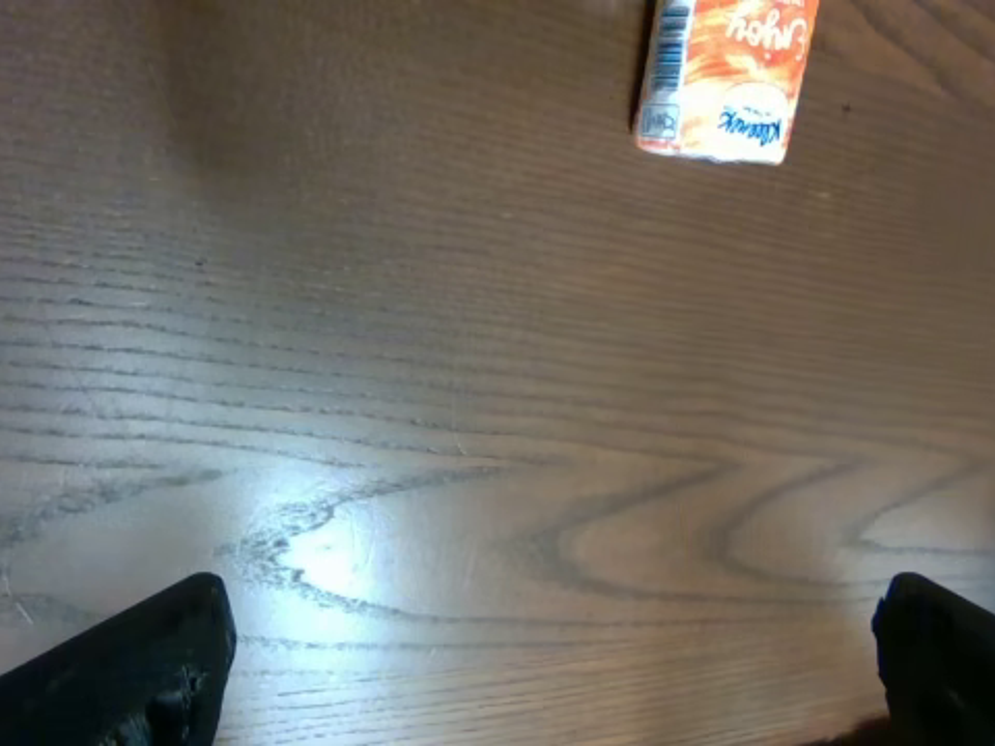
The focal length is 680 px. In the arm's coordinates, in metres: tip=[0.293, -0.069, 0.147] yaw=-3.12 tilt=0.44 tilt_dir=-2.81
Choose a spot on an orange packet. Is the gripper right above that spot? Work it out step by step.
Orange packet: pixel (730, 44)
Where the gripper would land: (356, 334)
Gap right in the picture ≈ 0.122 m
Gap up in the picture ≈ 0.095 m
Picture right, in the arm's axes = (cos(yaw), sin(yaw)) = (cos(-3.12), sin(-3.12)) = (-1.000, -0.022)
Picture up, in the arm's axes = (-sin(yaw), cos(yaw)) = (0.022, -1.000)
Move = gap right × picture right + gap up × picture up = 0.122 × (-1.000, -0.022) + 0.095 × (0.022, -1.000) = (-0.120, -0.098) m
New position = tip + move = (0.293, -0.069) + (-0.120, -0.098) = (0.173, -0.167) m
Length of the move = √((-0.120)² + (-0.098)²) = 0.155 m
Lined up (within 0.02 m)? 0.155 ≥ 0.02, so no
